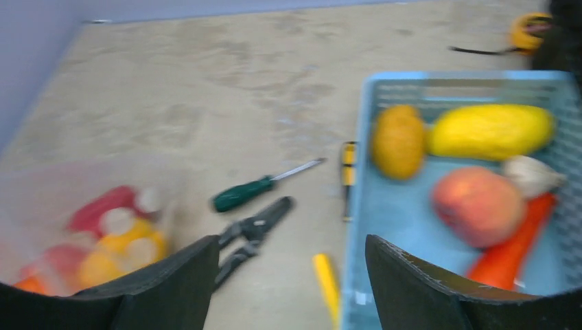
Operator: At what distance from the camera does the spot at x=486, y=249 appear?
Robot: ~292 mm
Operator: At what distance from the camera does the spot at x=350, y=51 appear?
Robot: ~474 mm
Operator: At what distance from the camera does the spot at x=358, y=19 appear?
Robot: ~501 mm
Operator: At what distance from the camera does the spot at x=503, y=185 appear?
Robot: ~269 mm
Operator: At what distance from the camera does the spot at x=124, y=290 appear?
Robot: ~73 mm
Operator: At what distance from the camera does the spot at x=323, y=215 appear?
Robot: ~371 mm
